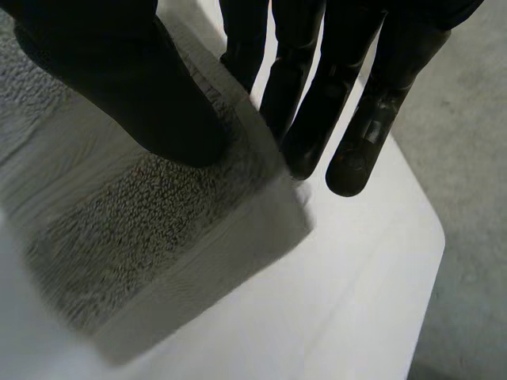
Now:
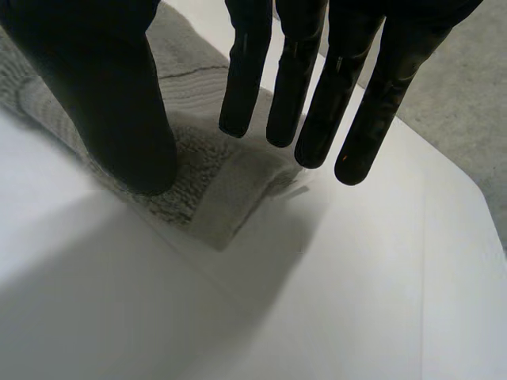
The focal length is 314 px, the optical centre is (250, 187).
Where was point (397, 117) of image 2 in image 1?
[401, 155]
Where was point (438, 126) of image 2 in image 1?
[433, 174]
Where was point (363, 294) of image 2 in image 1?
[291, 305]
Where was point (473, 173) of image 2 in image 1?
[446, 223]
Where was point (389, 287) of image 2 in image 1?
[312, 305]
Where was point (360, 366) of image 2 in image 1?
[269, 346]
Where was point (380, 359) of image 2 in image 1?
[284, 346]
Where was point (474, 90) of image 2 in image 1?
[474, 157]
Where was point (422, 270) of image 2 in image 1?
[344, 298]
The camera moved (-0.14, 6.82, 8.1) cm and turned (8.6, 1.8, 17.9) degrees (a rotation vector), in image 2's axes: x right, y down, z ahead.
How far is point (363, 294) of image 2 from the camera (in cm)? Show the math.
In image 1: (291, 305)
Lens distortion: small
Without the rotation = (291, 305) rotated by (-8.6, -1.8, -17.9) degrees = (328, 342)
Shift in y = 342 - 294 = 48 px
Pixels from centre = 342 - 187 = 155 px
Depth = (focal length * move down - pixels from centre * move ahead) / shift = (314 * 6.82 - 155 * 8.1) / 48 = (2141.48 - 1255.5) / 48 = 885.98 / 48 = 18.5 cm
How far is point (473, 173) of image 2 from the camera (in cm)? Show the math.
In image 1: (446, 223)
Lens distortion: small
Without the rotation = (446, 223) rotated by (-8.6, -1.8, -17.9) degrees = (444, 209)
Shift in y = 209 - 173 = 36 px
Pixels from centre = 209 - 187 = 22 px
Depth = (focal length * move down - pixels from centre * move ahead) / shift = (314 * 6.82 - 22 * 8.1) / 36 = (2141.48 - 178.2) / 36 = 1963.28 / 36 = 54.5 cm
